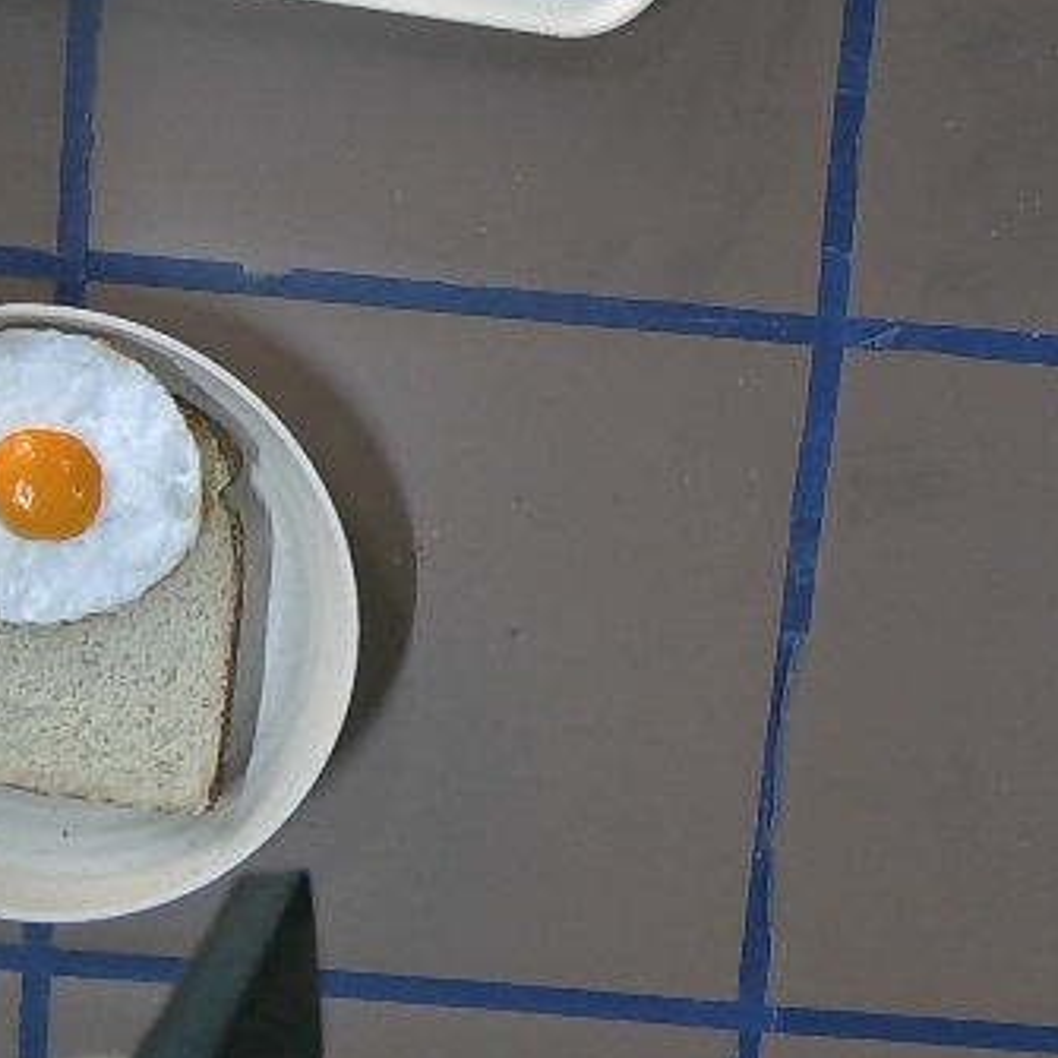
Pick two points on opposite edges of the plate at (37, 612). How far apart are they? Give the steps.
True span ≈ 19.8 cm
Edges: (37, 307), (37, 920)
Span in pixels = 920 − 307 = 613 px
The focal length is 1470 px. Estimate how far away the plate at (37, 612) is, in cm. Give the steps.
Depth = focal length × true span ÷ span in pixels = 1470 × 19.8 ÷ 613 = 47.5 cm
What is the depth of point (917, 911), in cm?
49.4
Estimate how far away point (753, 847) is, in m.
0.491
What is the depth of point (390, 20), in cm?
45.9
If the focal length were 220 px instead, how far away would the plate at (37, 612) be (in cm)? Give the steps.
Depth = focal length × true span ÷ span in pixels = 220 × 19.8 ÷ 613 = 7.1 cm
